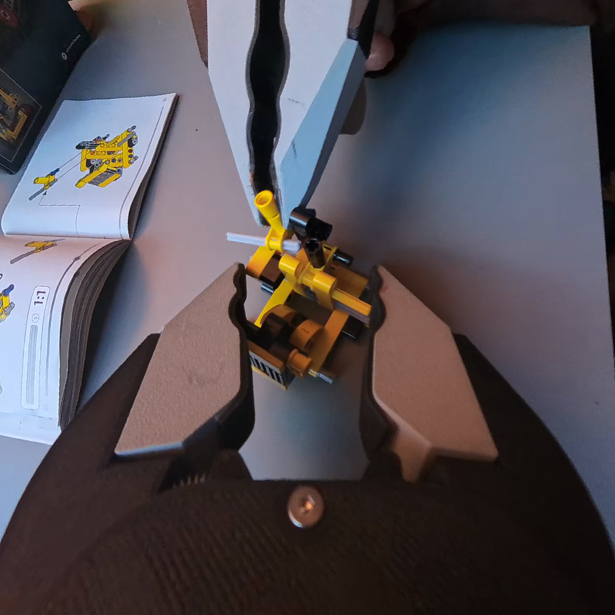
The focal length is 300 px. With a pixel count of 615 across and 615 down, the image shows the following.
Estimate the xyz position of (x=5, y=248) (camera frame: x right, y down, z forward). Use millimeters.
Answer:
(-177, -36, 178)

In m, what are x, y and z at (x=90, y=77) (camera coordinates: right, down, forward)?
(-0.179, -0.191, 0.243)

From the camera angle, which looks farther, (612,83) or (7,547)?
(612,83)

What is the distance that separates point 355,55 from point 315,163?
34 millimetres

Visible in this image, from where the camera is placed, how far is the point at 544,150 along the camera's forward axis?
6.33 inches

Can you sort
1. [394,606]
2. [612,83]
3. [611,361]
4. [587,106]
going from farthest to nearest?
[612,83] > [587,106] > [611,361] > [394,606]

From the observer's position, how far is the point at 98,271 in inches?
6.74

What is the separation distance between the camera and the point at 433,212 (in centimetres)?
16.3

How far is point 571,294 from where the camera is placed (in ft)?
0.462

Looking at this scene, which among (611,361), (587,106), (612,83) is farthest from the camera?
(612,83)

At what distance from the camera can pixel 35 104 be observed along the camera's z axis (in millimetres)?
229

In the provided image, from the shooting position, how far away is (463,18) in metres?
0.192

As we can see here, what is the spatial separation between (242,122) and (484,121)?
0.146 m

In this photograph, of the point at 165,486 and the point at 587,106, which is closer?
the point at 165,486

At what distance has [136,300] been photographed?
0.181 meters

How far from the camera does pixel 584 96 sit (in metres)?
0.164

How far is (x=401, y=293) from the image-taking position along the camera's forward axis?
4.30 inches

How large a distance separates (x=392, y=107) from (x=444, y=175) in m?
0.059

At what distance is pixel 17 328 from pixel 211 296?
0.127m

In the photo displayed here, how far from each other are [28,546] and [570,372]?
7.08 inches

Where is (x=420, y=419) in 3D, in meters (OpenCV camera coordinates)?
(0.025, 0.025, 0.069)

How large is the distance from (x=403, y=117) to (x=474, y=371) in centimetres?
16.9
